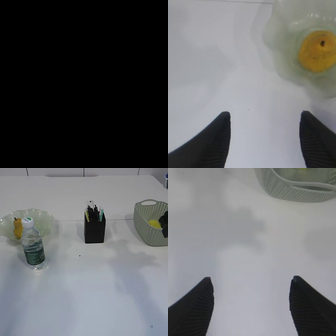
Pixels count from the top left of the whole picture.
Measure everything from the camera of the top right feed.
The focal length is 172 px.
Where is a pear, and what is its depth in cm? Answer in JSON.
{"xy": [320, 50], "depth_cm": 25.6}
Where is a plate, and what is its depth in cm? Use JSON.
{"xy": [290, 75], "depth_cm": 32.9}
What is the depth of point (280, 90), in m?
0.323
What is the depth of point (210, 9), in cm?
36.0
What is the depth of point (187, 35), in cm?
34.6
